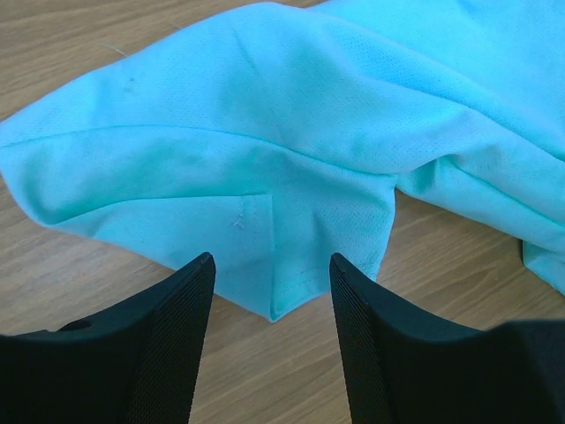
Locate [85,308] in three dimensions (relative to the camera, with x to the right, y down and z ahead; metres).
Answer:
(-0.102, 0.047, 0.175)

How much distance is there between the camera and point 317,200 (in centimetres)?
17.6

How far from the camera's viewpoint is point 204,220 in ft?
0.56

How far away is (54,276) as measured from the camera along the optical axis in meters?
0.17

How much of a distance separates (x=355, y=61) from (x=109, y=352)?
0.475 ft

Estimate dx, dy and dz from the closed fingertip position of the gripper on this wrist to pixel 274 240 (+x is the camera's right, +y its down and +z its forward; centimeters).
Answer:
(0.1, -0.6, 3.3)

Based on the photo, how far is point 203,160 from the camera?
0.16 m

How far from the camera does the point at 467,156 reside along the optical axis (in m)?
0.16

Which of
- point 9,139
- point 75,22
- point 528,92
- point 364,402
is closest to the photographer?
point 364,402

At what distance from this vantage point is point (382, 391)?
68mm

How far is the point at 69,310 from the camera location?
0.17 m

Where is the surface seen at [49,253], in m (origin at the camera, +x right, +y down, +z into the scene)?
(-0.116, 0.019, 0.168)

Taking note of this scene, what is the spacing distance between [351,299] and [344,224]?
80mm

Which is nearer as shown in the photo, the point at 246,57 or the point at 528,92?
the point at 246,57

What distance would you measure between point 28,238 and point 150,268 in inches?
2.29

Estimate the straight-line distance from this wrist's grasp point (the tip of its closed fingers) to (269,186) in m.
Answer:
0.04

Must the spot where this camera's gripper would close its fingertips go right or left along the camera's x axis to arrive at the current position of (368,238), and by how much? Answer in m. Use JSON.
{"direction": "right", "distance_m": 0.048}

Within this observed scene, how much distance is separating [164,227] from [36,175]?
5.7cm

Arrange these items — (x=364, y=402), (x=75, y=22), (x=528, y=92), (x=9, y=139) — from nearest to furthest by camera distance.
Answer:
(x=364, y=402) → (x=9, y=139) → (x=75, y=22) → (x=528, y=92)

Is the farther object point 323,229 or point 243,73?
point 323,229

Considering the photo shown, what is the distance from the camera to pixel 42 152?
143 millimetres

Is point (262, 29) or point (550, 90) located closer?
point (262, 29)

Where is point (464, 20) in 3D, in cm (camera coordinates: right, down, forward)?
(9.9, -10.8, 18.9)

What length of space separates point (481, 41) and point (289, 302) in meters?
0.18

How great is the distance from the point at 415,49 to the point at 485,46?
45 millimetres

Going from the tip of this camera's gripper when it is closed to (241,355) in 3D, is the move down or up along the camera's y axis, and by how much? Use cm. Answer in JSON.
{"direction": "down", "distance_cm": 6.1}

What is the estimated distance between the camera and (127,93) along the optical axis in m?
0.14
